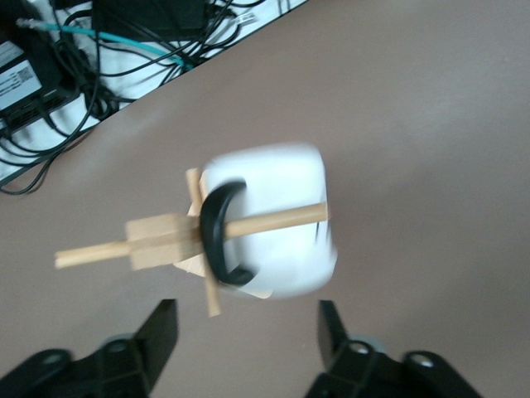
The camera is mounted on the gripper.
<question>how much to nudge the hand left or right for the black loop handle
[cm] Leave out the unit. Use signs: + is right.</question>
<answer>-2.0</answer>
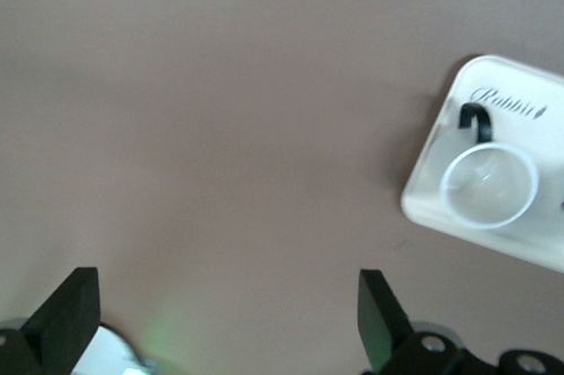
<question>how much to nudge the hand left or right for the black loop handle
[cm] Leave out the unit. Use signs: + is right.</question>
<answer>+24.4</answer>
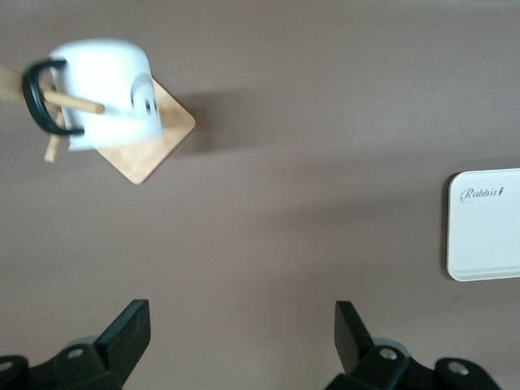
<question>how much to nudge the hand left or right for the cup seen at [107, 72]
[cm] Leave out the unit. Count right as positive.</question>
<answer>-12.5</answer>
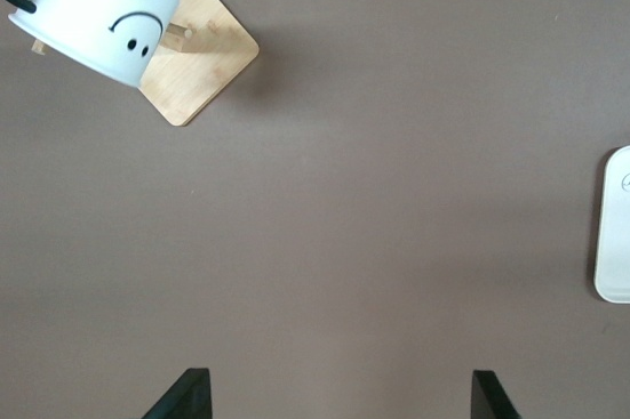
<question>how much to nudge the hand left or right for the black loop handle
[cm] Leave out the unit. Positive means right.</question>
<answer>-22.5</answer>
